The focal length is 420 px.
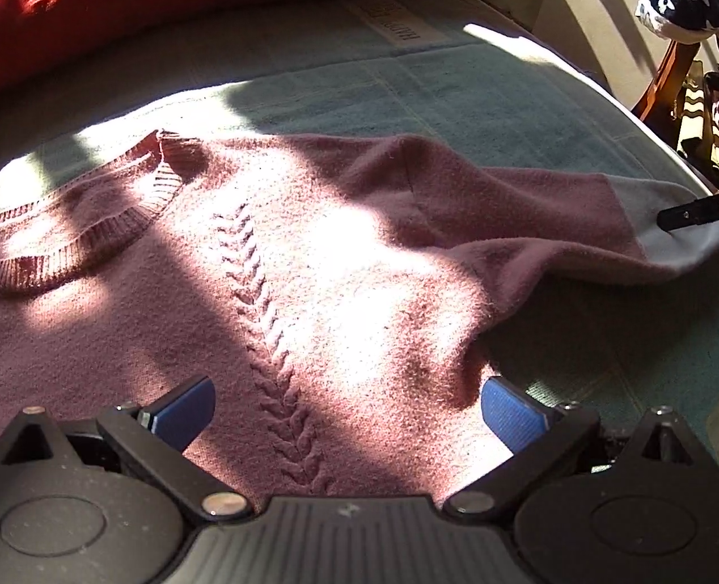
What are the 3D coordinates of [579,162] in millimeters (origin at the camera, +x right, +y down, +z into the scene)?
(196, -113, 326)

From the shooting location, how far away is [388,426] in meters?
0.187

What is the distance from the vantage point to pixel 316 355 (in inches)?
8.01

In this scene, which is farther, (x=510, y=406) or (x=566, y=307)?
(x=566, y=307)

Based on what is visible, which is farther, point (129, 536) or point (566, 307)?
point (566, 307)

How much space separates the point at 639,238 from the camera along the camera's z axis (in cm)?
28.1

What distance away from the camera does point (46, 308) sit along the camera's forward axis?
8.09 inches

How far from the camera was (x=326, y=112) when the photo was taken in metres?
0.320

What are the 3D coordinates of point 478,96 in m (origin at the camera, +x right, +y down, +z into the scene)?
(0.114, -0.185, 0.359)

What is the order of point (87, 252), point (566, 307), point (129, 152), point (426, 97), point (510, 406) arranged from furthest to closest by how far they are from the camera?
point (426, 97) → point (129, 152) → point (566, 307) → point (87, 252) → point (510, 406)

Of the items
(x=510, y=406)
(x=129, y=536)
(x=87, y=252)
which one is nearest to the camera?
(x=129, y=536)

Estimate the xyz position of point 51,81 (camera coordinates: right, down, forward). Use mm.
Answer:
(-343, -233, 335)

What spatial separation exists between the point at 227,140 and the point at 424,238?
0.152 meters

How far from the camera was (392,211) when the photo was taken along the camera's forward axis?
25.1cm

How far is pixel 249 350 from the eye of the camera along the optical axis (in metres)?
0.204

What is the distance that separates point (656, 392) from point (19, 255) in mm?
420

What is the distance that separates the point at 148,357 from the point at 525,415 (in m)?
0.175

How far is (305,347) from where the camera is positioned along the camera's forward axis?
20.5 centimetres

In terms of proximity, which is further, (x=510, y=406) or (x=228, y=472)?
(x=228, y=472)

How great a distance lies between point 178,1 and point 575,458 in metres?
0.522

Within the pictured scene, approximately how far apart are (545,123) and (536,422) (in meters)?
0.337

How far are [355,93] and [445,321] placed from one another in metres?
0.235

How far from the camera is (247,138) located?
0.903 ft
